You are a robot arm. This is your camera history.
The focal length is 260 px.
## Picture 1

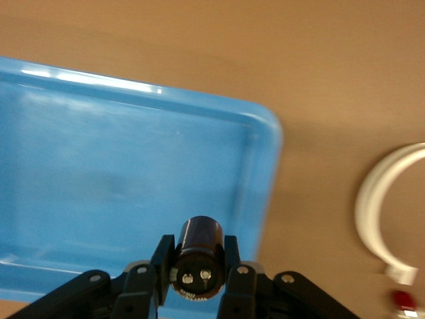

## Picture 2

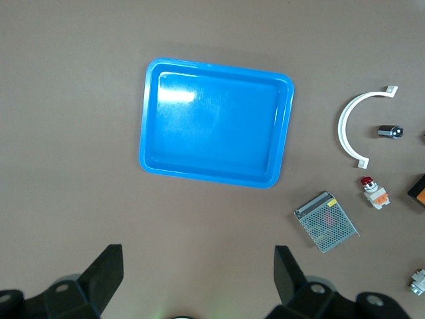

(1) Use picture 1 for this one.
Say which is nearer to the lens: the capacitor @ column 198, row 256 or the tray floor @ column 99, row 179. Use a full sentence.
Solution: Between the capacitor @ column 198, row 256 and the tray floor @ column 99, row 179, the lens is nearest to the capacitor.
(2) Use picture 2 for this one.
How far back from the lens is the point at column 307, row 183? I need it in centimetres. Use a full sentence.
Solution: In camera coordinates, the point at column 307, row 183 has a depth of 64.1cm.
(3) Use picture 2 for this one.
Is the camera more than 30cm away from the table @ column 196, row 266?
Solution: Yes
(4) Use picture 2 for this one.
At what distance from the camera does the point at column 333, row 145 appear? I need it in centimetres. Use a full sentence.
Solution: The point at column 333, row 145 lies at roughly 62.4cm from the camera.
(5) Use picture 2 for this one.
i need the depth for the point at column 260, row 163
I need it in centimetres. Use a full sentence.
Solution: The point at column 260, row 163 sits 63.3cm from the camera.
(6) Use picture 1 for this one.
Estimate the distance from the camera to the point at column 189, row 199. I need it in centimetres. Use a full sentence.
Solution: Looking through the camera, the point at column 189, row 199 is about 30.7cm away.
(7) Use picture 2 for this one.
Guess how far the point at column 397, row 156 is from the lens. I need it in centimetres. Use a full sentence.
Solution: The distance from the camera to the point at column 397, row 156 comes out to 62.5cm.
